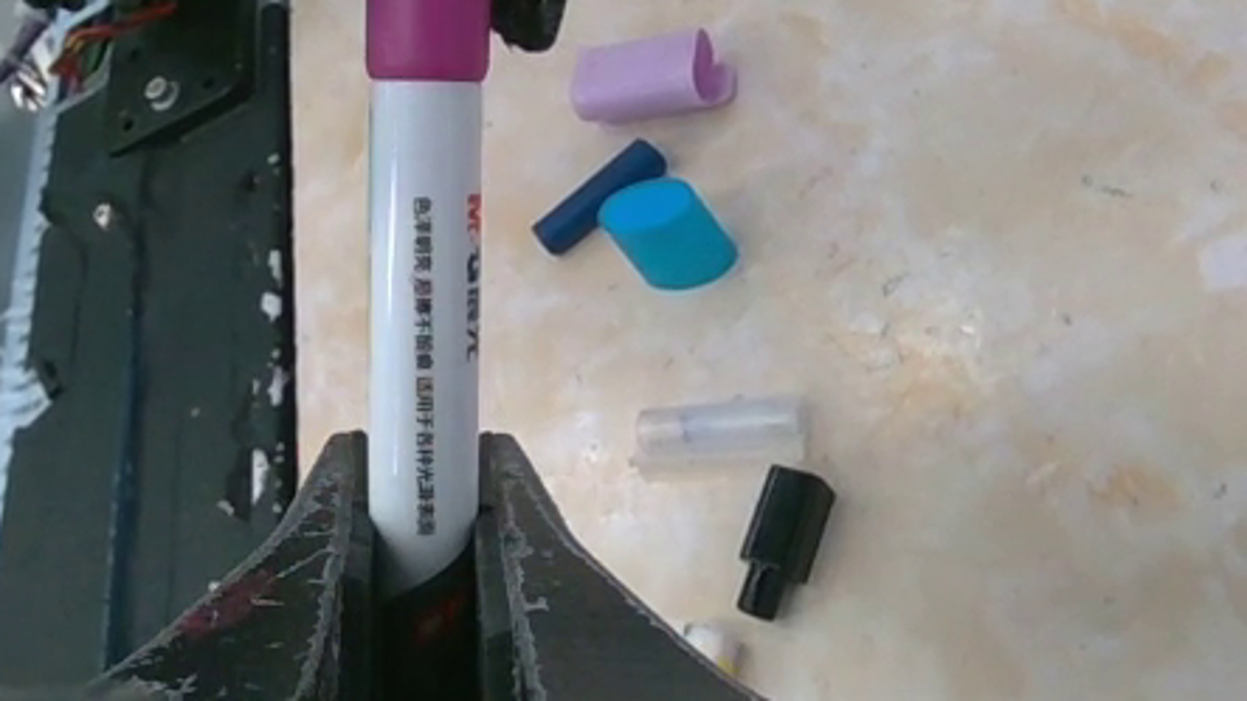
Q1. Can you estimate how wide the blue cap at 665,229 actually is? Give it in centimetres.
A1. Approx. 2.4 cm

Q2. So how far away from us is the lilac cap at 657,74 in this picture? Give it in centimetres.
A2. Approx. 34.1 cm

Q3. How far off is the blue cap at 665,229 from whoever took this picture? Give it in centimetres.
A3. Approx. 30.3 cm

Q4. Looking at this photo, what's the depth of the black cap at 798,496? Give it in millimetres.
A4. Approx. 270 mm

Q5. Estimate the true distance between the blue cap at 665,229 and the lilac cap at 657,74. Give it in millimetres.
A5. Approx. 59 mm

